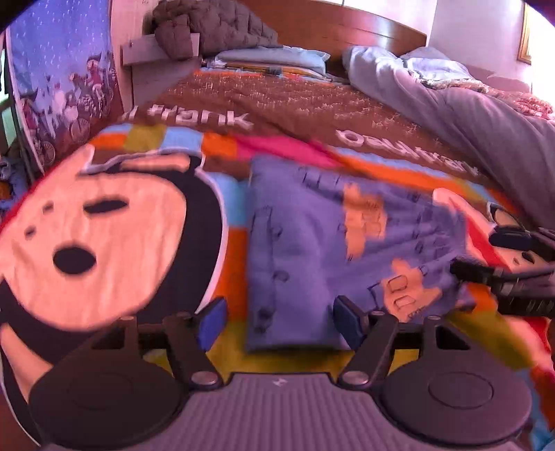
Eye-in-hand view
Operator: Where along the depth axis is the rumpled grey duvet at [468, 111], counting from the camera?
[1] 30 inches [2] 13 inches [3] 20 inches
Robot: [3]
Operator: What's the distance from my viewpoint to the wooden headboard at [346, 27]?
[1] 49 inches [2] 87 inches
Robot: [1]
Operator: Checking: how far is the bright cartoon bedspread at [103, 226] from the pants at [312, 243]?
[1] 7 inches [2] 3 inches [3] 14 inches
Robot: [1]
Operator: Need depth of the bright cartoon bedspread at [103, 226] from the camera.
[1] 15 inches [2] 7 inches
Robot: [2]
Operator: What depth does the camera see the point at [380, 214] at?
[1] 4 inches [2] 9 inches
Robot: [2]
Operator: What depth does the camera see the point at [313, 252] at?
[1] 4 inches [2] 7 inches
Robot: [2]
Operator: How big is the depth gap between the bed at [278, 115] and the point at [386, 287]?
[1] 6 inches [2] 13 inches [3] 8 inches [4] 4 inches
Robot: [2]
Operator: Is the pillow at [278, 57] nearer to the camera than the pants at [312, 243], or the other way round?
[1] the pants [2] the pillow
Robot: [1]
